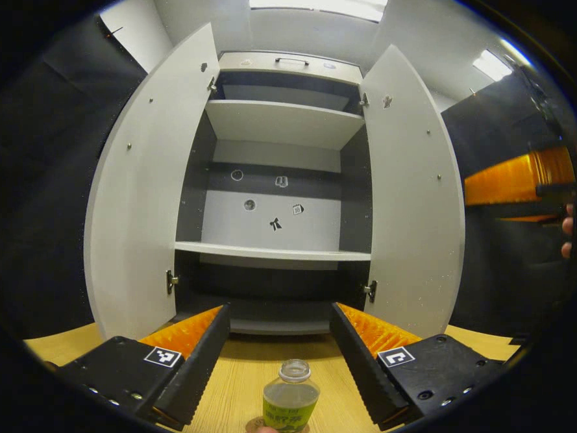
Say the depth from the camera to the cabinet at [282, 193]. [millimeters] Approx. 704 mm
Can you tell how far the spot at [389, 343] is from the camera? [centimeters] Approx. 8.3 cm
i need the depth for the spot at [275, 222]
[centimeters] Approx. 69.4 cm
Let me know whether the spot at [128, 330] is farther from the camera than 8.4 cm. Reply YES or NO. YES
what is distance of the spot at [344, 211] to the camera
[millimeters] Approx. 691 mm
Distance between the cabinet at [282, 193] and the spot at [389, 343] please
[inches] Approx. 25.5 in
